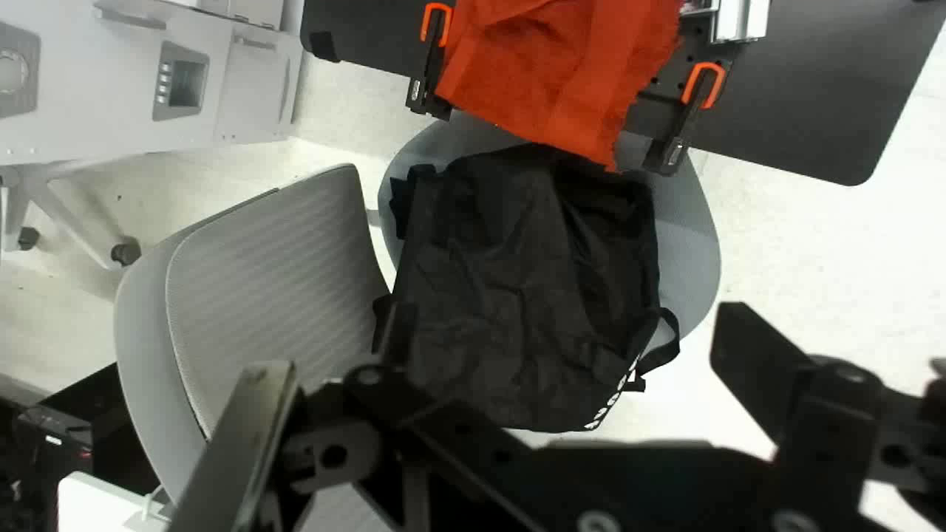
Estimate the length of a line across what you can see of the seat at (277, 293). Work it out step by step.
Physical span ≈ 37.1 cm
Endpoints: (126, 400), (367, 230)
Apparent span = √((367 − 126)² + (400 − 230)²) = 295 px
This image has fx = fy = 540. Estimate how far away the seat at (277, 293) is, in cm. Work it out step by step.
Distance from the camera = focal length × physical span / apparent span = 540 × 37.1 / 295 = 67.9 cm
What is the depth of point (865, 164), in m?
0.494
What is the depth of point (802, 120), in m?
0.497
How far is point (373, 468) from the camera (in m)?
0.115
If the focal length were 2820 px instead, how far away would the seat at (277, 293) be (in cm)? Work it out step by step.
Distance from the camera = focal length × physical span / apparent span = 2820 × 37.1 / 295 = 354.7 cm
